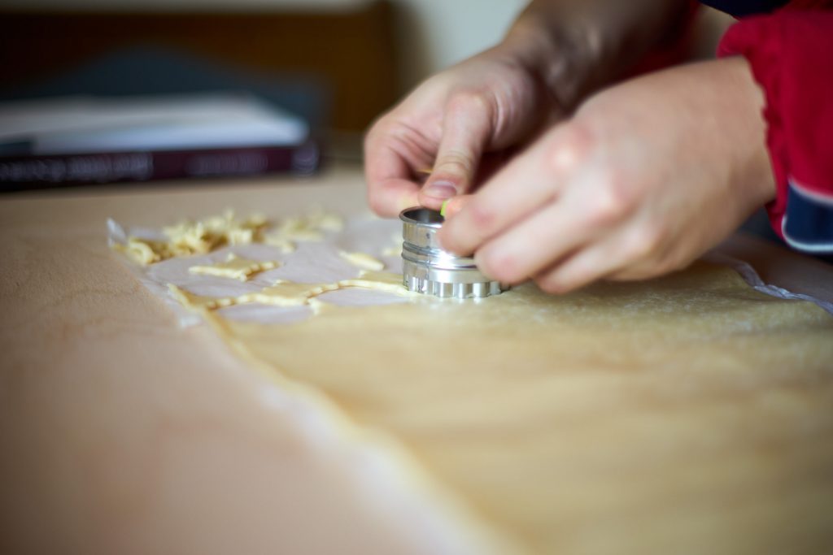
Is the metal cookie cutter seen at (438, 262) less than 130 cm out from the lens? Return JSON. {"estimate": true}
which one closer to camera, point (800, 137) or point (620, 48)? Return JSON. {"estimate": "point (800, 137)"}
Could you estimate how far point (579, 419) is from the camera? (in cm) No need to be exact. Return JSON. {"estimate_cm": 41}
